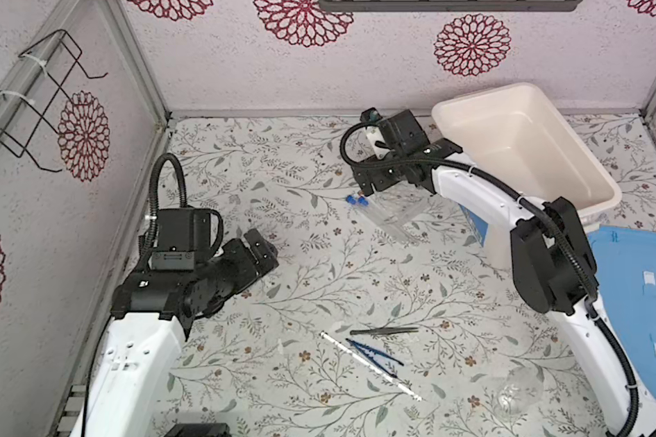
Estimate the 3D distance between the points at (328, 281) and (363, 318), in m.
0.10
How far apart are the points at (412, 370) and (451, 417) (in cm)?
9.3
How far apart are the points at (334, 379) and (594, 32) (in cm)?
88.0
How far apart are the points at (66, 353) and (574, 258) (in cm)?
62.0
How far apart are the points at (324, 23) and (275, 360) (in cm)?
67.6
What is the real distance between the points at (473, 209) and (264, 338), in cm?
44.0
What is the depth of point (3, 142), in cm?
71.1
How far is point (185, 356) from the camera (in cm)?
87.5
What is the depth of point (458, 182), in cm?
74.2
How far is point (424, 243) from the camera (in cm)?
101.9
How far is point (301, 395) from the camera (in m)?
0.83
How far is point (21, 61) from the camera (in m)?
0.79
